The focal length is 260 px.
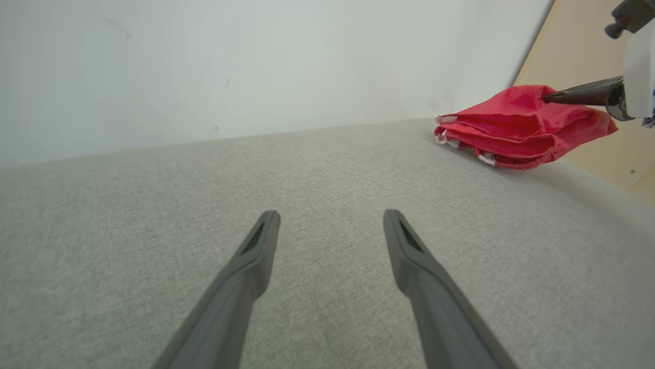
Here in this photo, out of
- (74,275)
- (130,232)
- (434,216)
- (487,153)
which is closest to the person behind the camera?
(74,275)

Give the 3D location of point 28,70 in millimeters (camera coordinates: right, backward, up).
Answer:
(-420, -333, 161)

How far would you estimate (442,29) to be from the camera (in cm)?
77.8

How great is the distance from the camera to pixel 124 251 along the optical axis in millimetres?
140

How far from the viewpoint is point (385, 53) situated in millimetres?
703

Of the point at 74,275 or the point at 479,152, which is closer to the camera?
the point at 74,275

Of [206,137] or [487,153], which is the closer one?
[487,153]

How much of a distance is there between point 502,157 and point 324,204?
26.6 cm

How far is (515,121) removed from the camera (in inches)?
12.73

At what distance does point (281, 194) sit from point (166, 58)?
388 mm

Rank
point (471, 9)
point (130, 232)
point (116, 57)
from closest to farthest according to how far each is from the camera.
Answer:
1. point (130, 232)
2. point (116, 57)
3. point (471, 9)

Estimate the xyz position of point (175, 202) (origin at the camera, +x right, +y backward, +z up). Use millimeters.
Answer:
(-107, -183, -12)

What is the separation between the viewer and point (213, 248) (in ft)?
0.498

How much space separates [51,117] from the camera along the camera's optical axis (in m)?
0.377

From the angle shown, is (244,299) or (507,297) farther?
(507,297)

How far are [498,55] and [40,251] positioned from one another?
53.54 inches

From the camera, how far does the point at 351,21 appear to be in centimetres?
59.4

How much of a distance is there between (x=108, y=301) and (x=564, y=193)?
44.1 centimetres

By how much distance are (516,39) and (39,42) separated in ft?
4.755

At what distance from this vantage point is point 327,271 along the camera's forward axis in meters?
0.153

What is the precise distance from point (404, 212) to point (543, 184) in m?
0.235

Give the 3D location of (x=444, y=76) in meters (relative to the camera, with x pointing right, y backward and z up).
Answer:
(0.404, -0.910, 0.374)

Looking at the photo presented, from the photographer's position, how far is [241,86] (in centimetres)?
52.7
